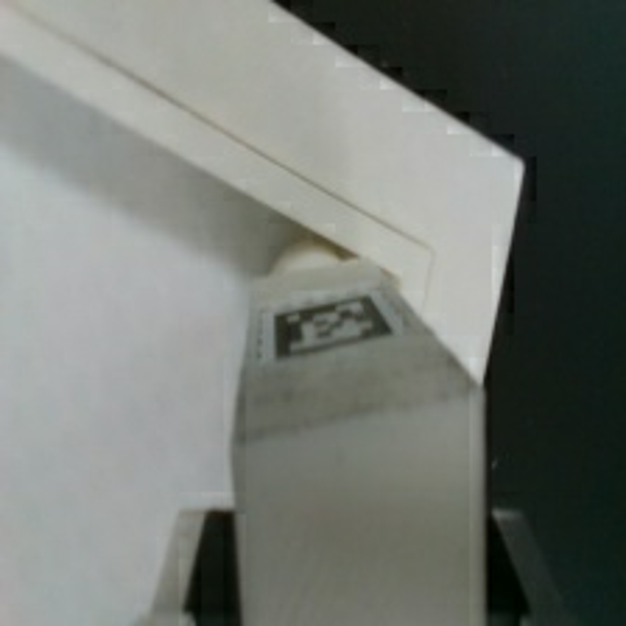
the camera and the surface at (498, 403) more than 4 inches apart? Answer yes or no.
yes
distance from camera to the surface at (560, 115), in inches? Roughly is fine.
Somewhere near 6 inches.
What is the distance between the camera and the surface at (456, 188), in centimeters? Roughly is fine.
Roughly 12 centimeters.
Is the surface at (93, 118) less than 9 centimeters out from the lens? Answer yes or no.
no
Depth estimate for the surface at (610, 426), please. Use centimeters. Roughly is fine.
Roughly 16 centimeters from the viewpoint.
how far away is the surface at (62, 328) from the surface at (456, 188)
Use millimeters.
~120 millimeters
